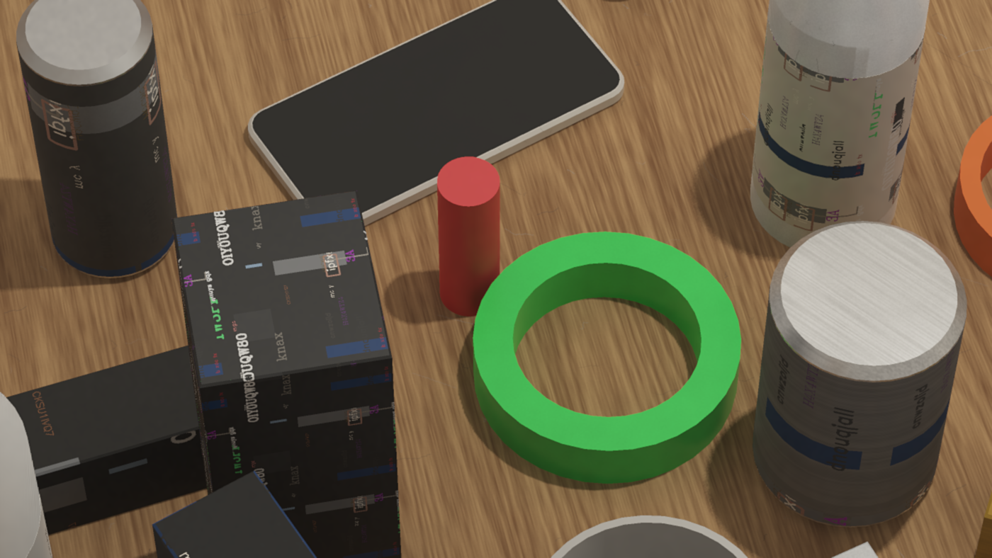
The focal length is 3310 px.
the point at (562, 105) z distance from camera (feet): 4.7
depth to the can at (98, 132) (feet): 4.2
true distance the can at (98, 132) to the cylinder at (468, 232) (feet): 0.5
